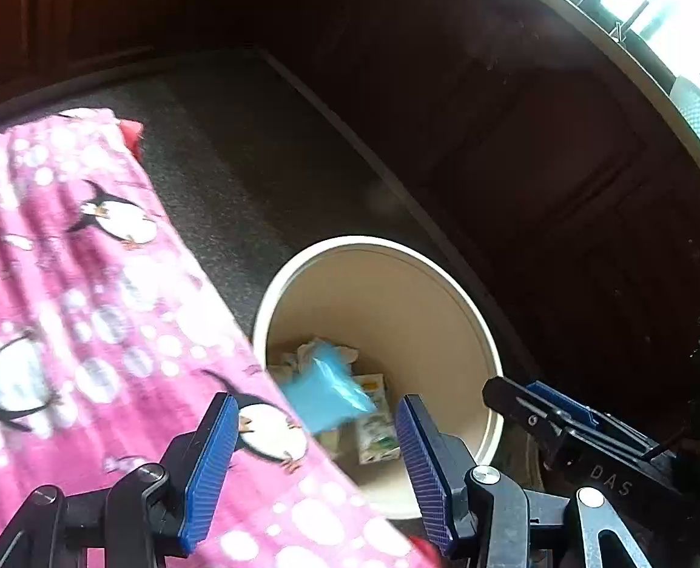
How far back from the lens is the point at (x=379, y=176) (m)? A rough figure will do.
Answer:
Around 1.19 metres
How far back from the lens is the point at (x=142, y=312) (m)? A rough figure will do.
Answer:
Around 0.17 metres
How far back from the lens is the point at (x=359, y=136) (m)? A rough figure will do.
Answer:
Around 1.17 metres
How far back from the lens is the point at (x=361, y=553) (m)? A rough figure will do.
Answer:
Around 0.14 metres
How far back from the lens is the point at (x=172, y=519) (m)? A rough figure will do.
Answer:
Around 0.06 metres
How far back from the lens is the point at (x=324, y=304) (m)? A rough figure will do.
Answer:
Around 0.46 metres
